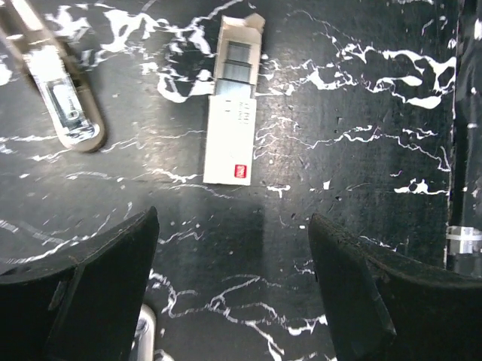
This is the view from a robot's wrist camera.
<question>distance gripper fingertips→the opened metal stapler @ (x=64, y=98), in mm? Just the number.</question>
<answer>122</answer>
